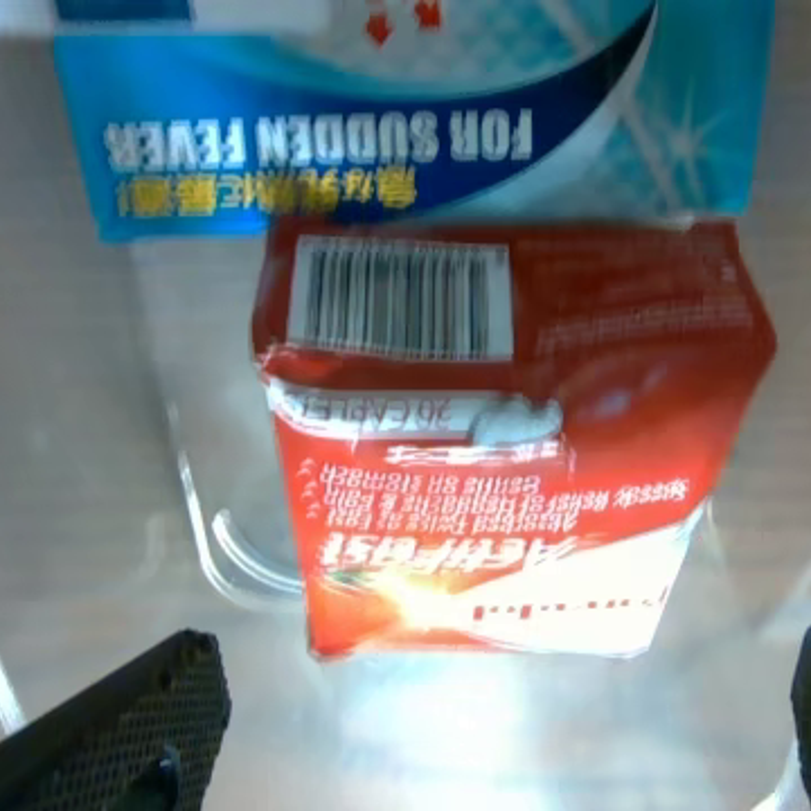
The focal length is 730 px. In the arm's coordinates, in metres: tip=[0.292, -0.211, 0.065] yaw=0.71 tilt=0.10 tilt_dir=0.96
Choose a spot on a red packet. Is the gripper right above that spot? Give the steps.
Red packet: at (514, 368)
Spot straight below the gripper: (470, 536)
Gap right in the image ≈ 0.006 m
Gap up in the image ≈ 0.032 m
Image right, in the arm's axes = (cos(yaw), sin(yaw)) = (cos(0.71), sin(0.71)) = (0.758, 0.652)
Image up, in the arm's axes = (-sin(yaw), cos(yaw)) = (-0.652, 0.758)
Move = gap right × image right + gap up × image up = 0.006 × (0.758, 0.652) + 0.032 × (-0.652, 0.758) = (-0.016, 0.028) m
Target = tip + move = (0.292, -0.211) + (-0.016, 0.028) = (0.276, -0.183) m
Length of the move = √((-0.016)² + 0.028²) = 0.032 m
Lined up (within 0.02 m)? 0.032 ≥ 0.02, so no
